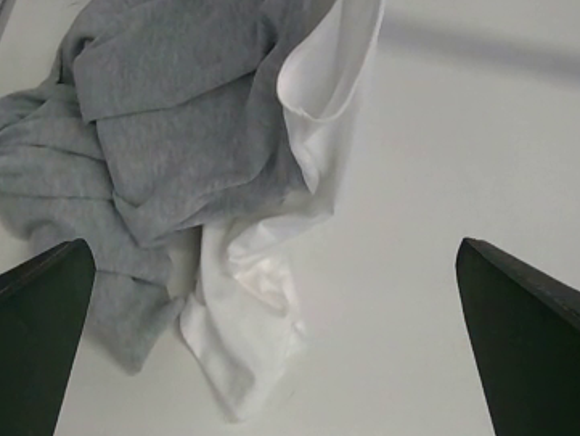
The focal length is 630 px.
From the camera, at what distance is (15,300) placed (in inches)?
4.28

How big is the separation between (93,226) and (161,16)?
0.460ft

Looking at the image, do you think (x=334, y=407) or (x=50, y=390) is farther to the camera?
(x=334, y=407)

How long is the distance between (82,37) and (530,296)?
1.287 feet

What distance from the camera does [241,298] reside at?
410mm

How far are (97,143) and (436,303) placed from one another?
0.268m

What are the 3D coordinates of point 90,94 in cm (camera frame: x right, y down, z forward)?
(-12.8, -7.9, 39.7)

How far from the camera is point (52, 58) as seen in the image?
1.679 feet

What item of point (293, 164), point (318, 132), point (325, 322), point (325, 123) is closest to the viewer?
point (325, 123)

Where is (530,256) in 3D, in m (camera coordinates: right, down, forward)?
(0.194, 0.031, 0.512)

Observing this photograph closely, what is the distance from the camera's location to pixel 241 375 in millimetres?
399

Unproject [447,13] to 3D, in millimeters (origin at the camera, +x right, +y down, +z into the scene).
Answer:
(162, -210, 640)

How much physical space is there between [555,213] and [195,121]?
1.068ft

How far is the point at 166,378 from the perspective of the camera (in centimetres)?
40.9

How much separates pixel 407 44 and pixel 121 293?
37.2 cm

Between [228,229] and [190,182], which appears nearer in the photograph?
[190,182]

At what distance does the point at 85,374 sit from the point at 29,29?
0.299 m

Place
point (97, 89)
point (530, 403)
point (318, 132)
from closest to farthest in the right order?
1. point (530, 403)
2. point (318, 132)
3. point (97, 89)

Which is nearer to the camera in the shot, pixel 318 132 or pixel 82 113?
pixel 318 132

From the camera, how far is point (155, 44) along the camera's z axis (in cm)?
39.4

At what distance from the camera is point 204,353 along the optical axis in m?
0.414

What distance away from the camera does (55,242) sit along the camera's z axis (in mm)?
396

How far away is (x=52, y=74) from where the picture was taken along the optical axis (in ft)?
1.619
